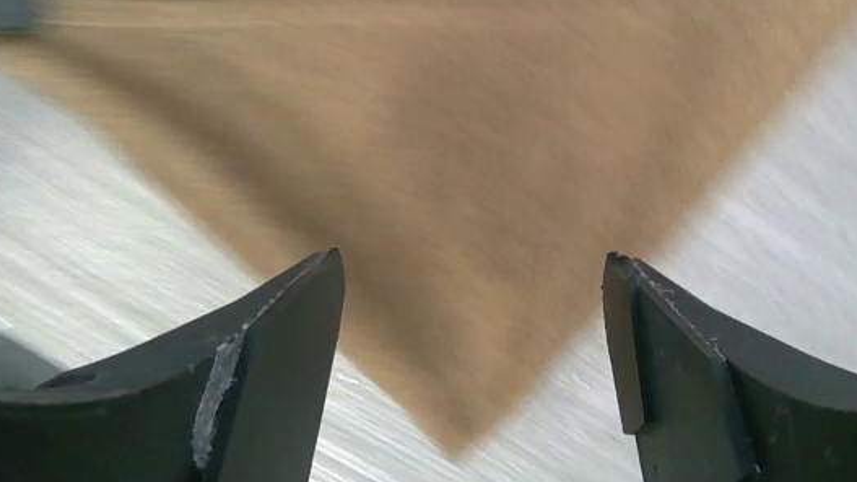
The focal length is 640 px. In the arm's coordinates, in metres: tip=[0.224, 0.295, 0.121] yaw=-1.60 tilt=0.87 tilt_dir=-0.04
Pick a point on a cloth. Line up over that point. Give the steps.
Cloth: at (462, 48)
Going straight down, the gripper lands at: (473, 243)
Error right in the picture ≈ -0.005 m
Error up in the picture ≈ 0.076 m
Picture right, in the arm's axes = (cos(yaw), sin(yaw)) = (cos(-1.60), sin(-1.60)) = (-0.029, -1.000)
Picture up, in the arm's axes = (-sin(yaw), cos(yaw)) = (1.000, -0.029)
Move = error right * picture right + error up * picture up = -0.005 * (-0.029, -1.000) + 0.076 * (1.000, -0.029) = (0.076, 0.003) m
Target = tip + move = (0.224, 0.295) + (0.076, 0.003) = (0.300, 0.298) m
Distance to move = sqrt(0.076^2 + 0.003^2) = 0.076 m
Lined up before moving (within 0.02 m)? 0.076 >= 0.02, so no
